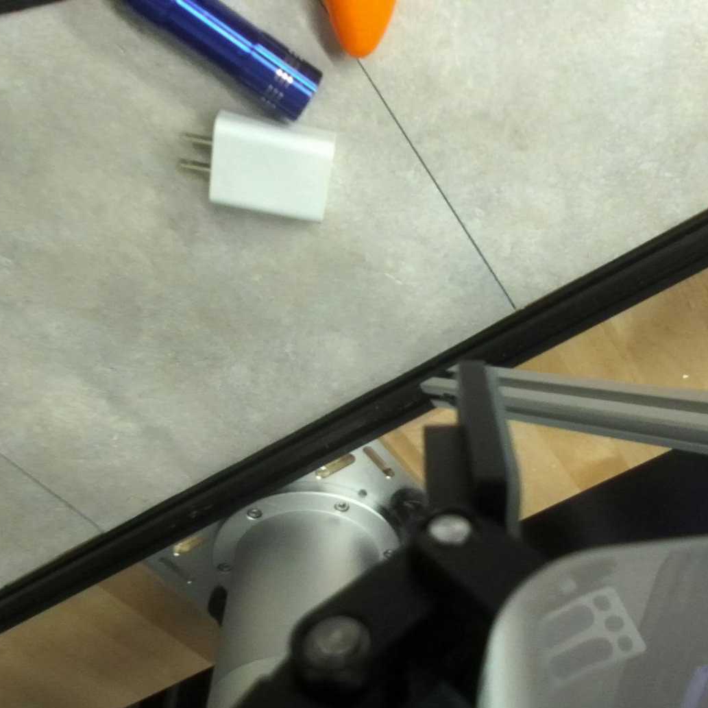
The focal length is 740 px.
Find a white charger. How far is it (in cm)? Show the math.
Pixel: (271, 157)
Edge pixels: (247, 209), (263, 121)
Apparent span = sqrt((263 - 247)^2 + (209 - 121)^2) = 89 px
True span: about 3.9 cm
Depth = focal length * true span / apparent span = 740 * 3.9 / 89 = 32.4 cm
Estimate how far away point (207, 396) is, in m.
0.423
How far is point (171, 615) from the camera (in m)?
0.527
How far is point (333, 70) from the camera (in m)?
0.328
